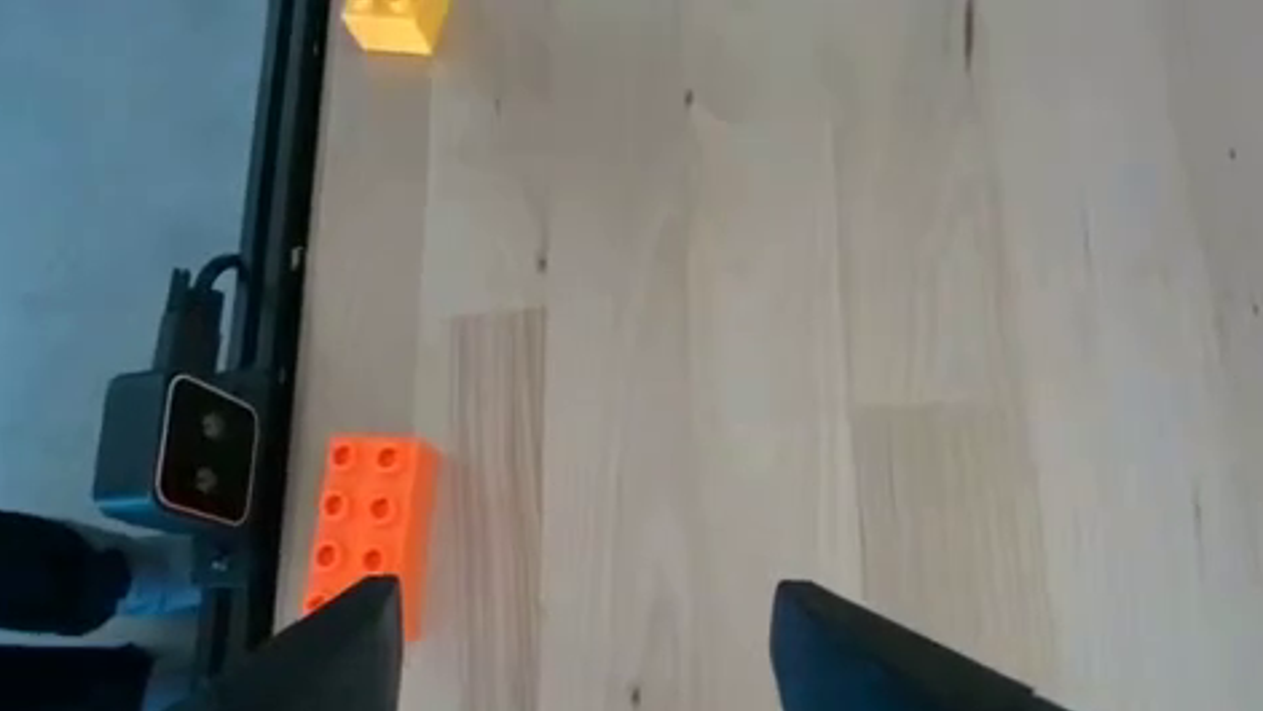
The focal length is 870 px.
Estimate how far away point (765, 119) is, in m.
0.286
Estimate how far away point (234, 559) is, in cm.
30.3
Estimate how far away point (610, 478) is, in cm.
27.5
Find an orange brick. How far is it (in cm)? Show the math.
Position in the image: (368, 519)
Edges: (316, 526), (428, 539)
Size in pixels = √((428 − 316)² + (539 − 526)²) = 113 px
Physical size ≈ 3.6 cm
Distance from the camera = focal length × physical size / size in pixels = 870 × 3.6 / 113 = 27.7 cm
